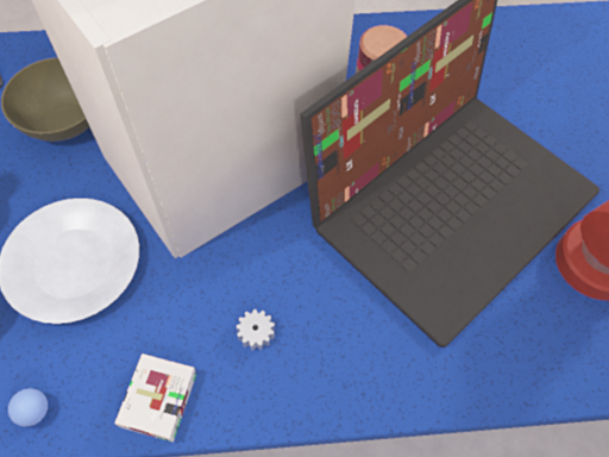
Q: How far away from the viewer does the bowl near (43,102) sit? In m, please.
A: About 0.940 meters.
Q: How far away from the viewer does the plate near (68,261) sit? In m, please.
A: About 0.814 meters.
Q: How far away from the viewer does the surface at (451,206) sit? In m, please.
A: About 0.859 meters.
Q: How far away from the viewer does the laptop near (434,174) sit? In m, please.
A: About 0.885 meters.
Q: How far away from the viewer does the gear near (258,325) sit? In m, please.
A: About 0.759 meters.
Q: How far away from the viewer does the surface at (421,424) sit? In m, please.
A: About 0.724 meters.
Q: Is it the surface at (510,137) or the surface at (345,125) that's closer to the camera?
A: The surface at (345,125).
